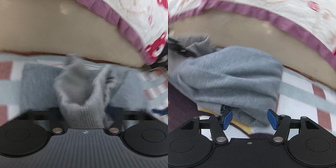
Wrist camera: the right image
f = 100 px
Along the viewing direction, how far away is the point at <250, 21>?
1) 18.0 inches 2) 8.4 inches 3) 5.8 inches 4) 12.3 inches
4
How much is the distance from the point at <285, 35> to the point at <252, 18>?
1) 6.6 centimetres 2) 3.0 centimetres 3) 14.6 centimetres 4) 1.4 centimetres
3
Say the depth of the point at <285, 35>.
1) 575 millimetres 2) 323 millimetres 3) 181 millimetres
2
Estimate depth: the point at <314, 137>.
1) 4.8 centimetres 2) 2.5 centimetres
1
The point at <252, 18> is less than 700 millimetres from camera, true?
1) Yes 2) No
1
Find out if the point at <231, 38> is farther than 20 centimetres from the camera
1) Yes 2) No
1
